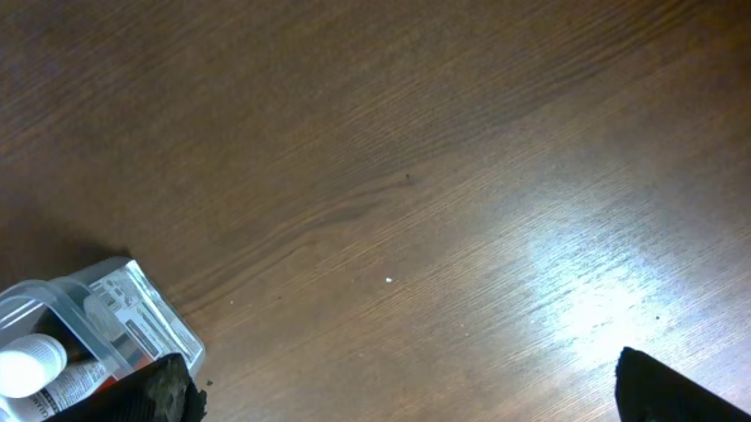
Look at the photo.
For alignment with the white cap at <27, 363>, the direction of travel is left.
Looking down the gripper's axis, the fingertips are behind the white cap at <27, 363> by 10 centimetres.
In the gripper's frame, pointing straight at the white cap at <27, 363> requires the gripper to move down.
